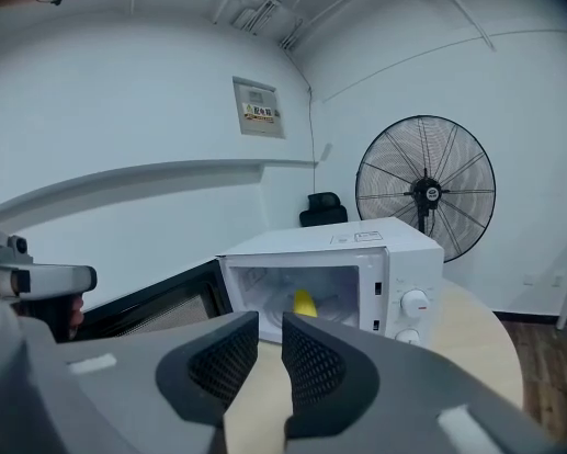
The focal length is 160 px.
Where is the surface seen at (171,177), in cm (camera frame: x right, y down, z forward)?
(-74.0, -34.1, 94.9)

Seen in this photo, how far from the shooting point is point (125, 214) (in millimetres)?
763

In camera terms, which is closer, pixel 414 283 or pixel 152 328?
pixel 414 283

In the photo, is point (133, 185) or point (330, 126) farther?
point (330, 126)

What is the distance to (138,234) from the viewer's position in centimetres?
81.4

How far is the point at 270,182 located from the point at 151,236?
3.171 feet

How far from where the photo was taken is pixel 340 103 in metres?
1.393

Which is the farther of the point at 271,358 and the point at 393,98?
the point at 393,98

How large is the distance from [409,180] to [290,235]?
77.1cm

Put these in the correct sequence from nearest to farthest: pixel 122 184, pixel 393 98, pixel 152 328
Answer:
pixel 152 328, pixel 122 184, pixel 393 98

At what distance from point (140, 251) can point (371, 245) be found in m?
1.176

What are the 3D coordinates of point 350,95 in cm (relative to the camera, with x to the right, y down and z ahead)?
(64.5, -124.0, 129.7)

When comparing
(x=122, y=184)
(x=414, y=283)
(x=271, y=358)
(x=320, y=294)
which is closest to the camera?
(x=414, y=283)

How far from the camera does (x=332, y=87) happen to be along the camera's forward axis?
4.542 ft

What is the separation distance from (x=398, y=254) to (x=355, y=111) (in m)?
1.648

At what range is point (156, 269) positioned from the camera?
2.864 feet

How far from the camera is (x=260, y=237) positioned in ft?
1.778

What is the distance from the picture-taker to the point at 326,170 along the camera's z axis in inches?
66.01

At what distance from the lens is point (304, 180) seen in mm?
1595

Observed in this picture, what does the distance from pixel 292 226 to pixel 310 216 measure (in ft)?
0.623

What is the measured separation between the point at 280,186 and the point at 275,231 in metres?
0.890

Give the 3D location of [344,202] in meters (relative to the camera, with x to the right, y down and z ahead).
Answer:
(0.613, -0.248, 1.608)

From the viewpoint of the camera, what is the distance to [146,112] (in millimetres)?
704
